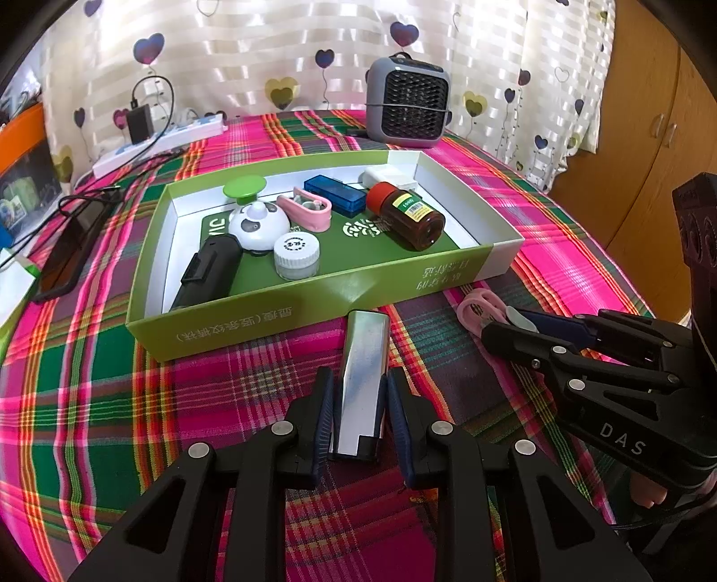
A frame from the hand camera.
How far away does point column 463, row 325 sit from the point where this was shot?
15.4 centimeters

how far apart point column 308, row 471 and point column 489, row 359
11.8 centimeters

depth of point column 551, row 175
70.4 centimeters

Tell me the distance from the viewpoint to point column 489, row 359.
14.3 centimeters

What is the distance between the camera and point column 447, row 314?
16.0 centimeters

